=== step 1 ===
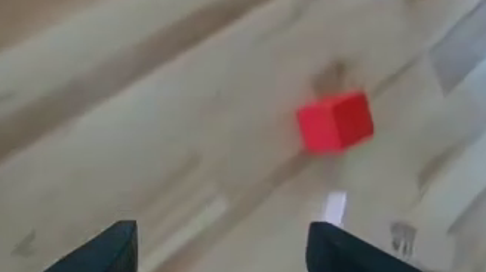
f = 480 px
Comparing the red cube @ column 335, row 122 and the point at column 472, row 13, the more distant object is the point at column 472, row 13.
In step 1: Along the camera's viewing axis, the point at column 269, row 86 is 298 millimeters out.
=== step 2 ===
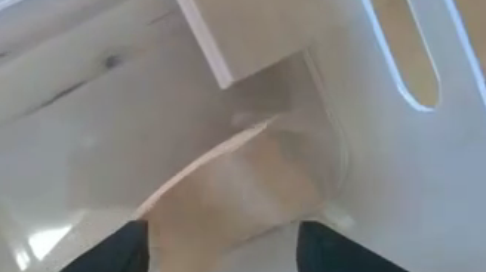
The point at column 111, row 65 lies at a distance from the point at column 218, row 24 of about 52 millimeters.
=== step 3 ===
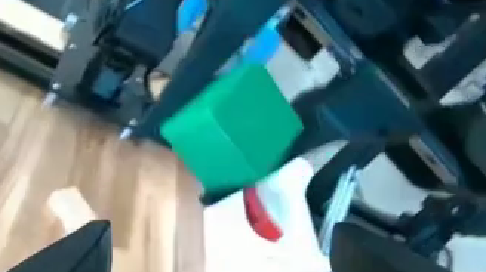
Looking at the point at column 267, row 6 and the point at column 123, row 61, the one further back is the point at column 123, row 61.
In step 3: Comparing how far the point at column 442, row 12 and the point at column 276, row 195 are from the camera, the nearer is the point at column 442, row 12.
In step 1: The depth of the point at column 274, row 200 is 297 millimeters.
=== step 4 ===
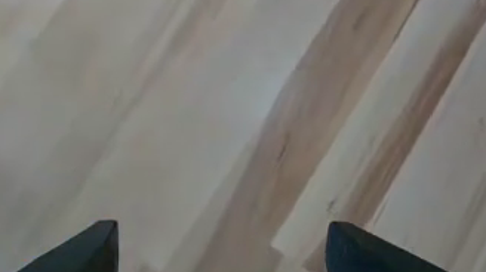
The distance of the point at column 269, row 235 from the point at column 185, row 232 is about 49 millimeters.
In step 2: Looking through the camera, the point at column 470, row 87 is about 195 millimeters away.
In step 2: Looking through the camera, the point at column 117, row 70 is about 180 millimeters away.
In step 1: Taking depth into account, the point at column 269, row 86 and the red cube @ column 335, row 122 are 45 millimeters apart.
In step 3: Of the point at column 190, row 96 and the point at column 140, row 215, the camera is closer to the point at column 190, row 96.
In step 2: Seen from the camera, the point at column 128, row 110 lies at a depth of 182 millimeters.
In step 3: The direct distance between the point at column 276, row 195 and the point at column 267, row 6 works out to 551 millimeters.
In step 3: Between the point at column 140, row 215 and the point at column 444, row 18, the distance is 438 millimeters.
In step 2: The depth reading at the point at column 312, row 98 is 189 millimeters.
